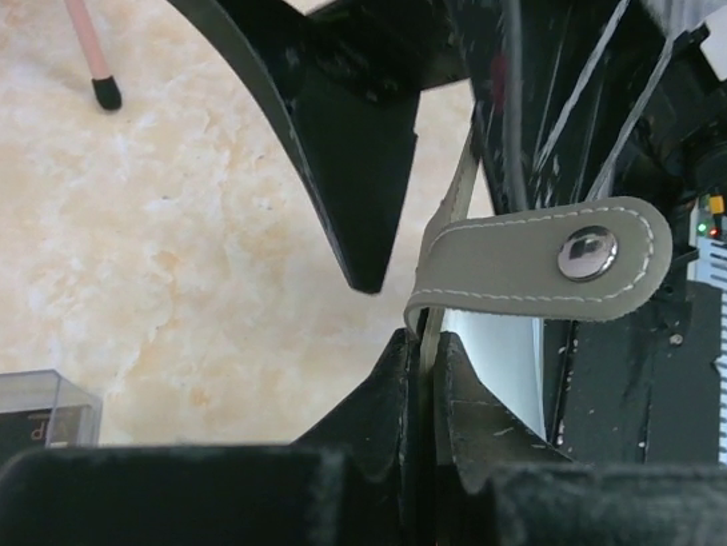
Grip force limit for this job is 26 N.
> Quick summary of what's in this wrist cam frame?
A close-up of black gripper parts and a grey stitched strap with a metal snap, over a beige marbled surface with a clear plastic box at the left edge and electronics at the right.
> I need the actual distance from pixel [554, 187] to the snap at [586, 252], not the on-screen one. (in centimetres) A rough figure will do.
6 cm
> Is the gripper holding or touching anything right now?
Yes, it looks like it has a grey stitched item with a snap strap between its black jaws.
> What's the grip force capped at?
26 N
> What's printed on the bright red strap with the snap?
The strap is grey, not red, and no print is visible on it.
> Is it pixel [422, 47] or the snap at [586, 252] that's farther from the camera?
pixel [422, 47]
